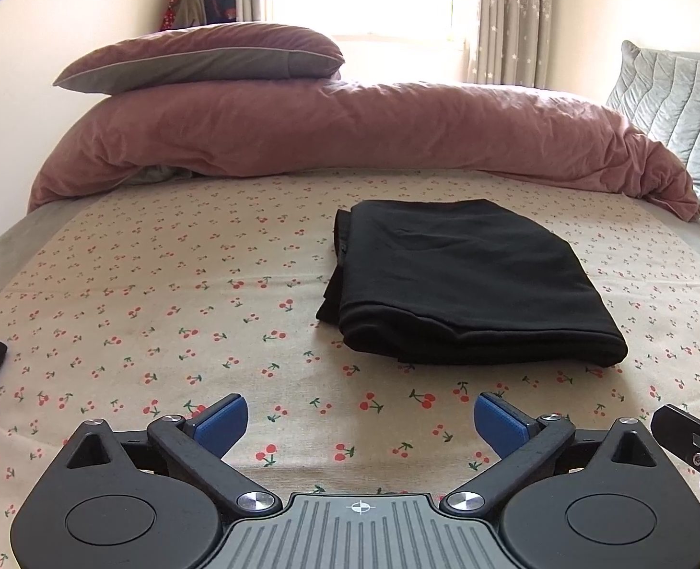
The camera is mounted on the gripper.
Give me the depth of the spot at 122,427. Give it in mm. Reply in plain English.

The spot at 122,427 appears at a camera distance of 192 millimetres.

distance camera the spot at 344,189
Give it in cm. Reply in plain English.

From the viewpoint of this photo, the spot at 344,189 is 55 centimetres away.

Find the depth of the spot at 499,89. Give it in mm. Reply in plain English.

The spot at 499,89 sits 644 millimetres from the camera.

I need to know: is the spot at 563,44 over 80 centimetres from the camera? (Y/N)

Y

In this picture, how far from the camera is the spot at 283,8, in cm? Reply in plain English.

The z-distance from the camera to the spot at 283,8 is 187 centimetres.

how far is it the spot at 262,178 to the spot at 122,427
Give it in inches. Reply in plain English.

The vector from the spot at 262,178 to the spot at 122,427 has a length of 20 inches.

